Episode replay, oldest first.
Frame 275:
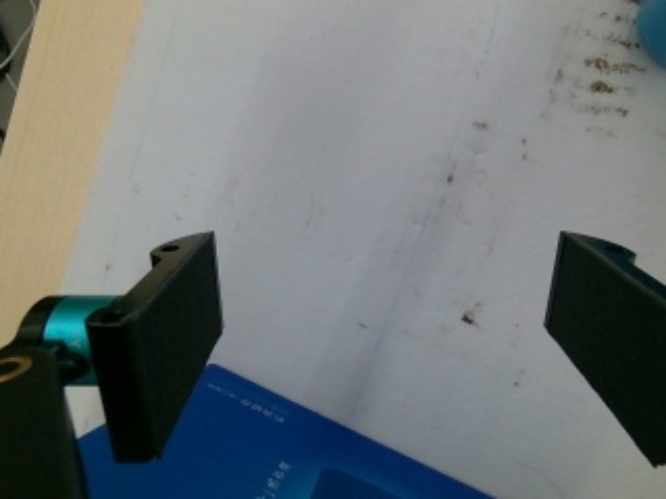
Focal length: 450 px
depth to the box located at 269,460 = 205 millimeters
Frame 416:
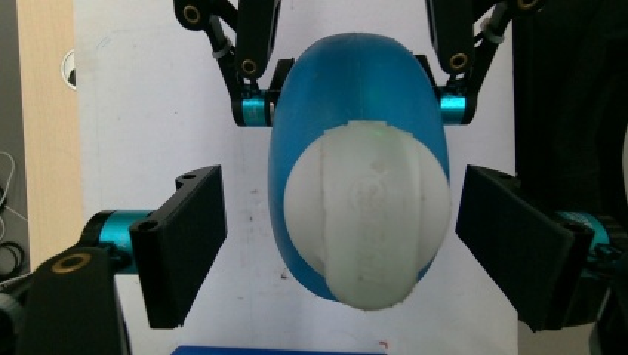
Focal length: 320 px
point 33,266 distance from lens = 417 millimeters
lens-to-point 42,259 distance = 415 millimeters
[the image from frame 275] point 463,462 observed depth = 247 millimeters
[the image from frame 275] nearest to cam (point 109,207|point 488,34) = Point 488,34
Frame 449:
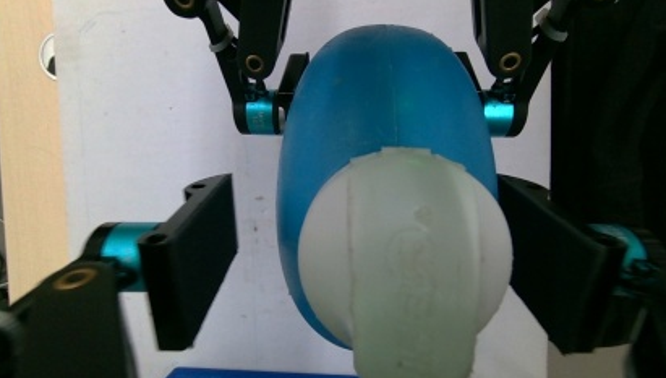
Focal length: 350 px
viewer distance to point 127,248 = 75 millimeters
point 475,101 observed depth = 93 millimeters
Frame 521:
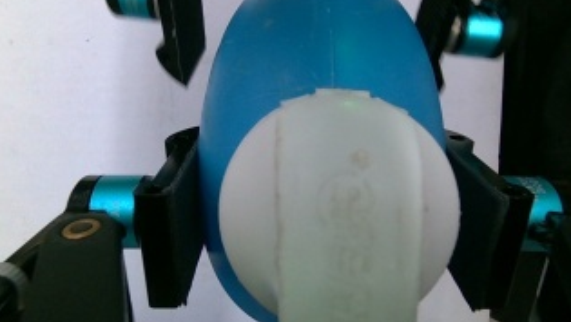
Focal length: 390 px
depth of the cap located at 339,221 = 51 millimeters
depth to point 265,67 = 69 millimeters
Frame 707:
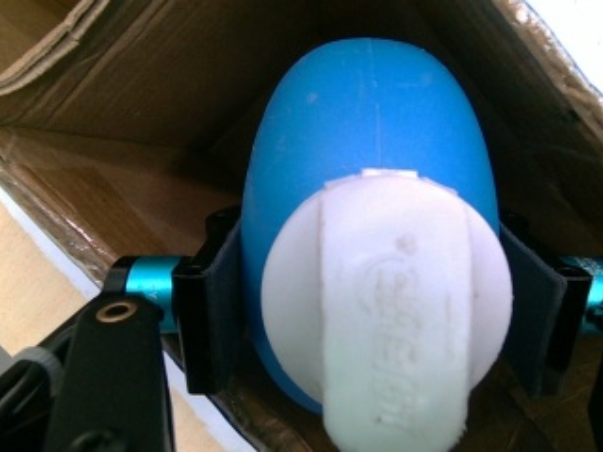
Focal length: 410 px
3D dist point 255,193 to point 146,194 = 64 millimeters
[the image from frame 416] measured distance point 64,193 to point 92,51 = 182 millimeters
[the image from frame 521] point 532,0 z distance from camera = 361 millimeters
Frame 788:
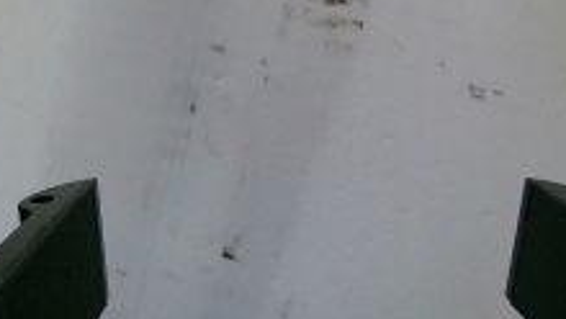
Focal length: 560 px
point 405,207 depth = 277 millimeters
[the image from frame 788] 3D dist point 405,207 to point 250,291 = 89 millimeters
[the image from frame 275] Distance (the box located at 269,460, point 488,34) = 237 millimeters
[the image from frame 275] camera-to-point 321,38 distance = 252 millimeters
